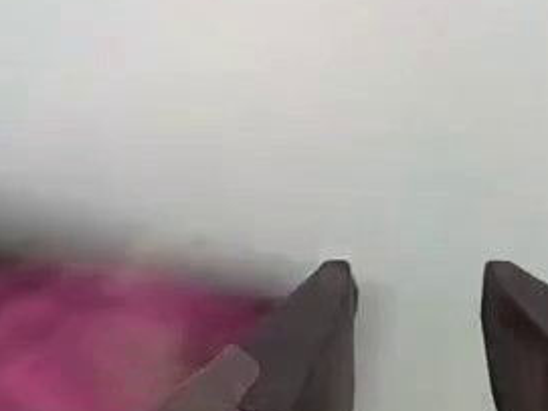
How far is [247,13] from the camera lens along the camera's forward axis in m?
0.194

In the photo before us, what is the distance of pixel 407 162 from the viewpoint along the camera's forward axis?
18.8 cm

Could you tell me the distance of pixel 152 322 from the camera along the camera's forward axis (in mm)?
187

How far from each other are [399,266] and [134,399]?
0.266ft

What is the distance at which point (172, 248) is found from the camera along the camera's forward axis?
0.619ft

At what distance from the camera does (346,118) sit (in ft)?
0.623

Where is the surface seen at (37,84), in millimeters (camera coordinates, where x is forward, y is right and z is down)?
(194, -66, -35)

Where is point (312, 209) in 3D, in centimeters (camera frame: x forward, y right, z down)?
(18.8, 1.2, 0.1)

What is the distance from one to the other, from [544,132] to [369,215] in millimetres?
59

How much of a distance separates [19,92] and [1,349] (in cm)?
7.1

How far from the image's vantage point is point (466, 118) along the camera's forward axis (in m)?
0.188

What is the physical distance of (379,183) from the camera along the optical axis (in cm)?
18.8

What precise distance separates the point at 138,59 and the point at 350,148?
6.6 centimetres

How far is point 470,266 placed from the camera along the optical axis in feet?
0.607

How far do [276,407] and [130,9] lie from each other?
159mm

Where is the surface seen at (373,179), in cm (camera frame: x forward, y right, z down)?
(18.8, 2.9, -0.8)

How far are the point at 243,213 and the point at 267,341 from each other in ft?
0.367

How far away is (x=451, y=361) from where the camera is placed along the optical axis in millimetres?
183
